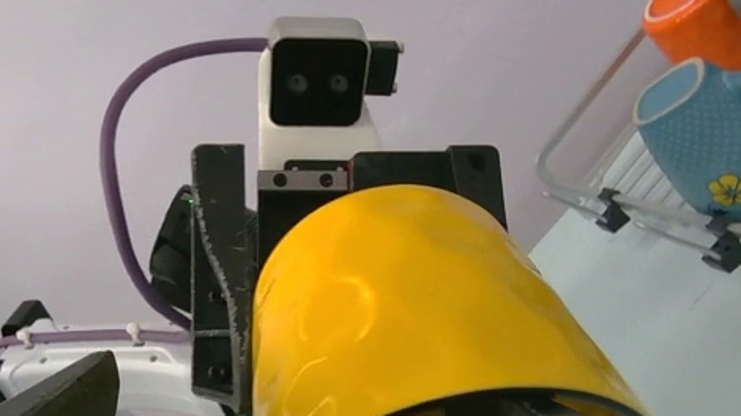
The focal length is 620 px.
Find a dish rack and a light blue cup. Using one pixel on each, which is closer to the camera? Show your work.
Dish rack: pixel (636, 200), depth ≈ 50.7 cm
Light blue cup: pixel (710, 130), depth ≈ 39.5 cm
Comparison: 39.5 < 50.7
Closer to the camera: light blue cup
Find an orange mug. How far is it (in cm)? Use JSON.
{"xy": [692, 21], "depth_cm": 49.3}
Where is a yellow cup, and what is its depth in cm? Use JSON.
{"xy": [401, 304], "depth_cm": 12.6}
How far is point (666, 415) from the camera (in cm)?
44.3
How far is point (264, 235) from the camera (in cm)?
27.1
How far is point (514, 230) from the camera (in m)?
0.762
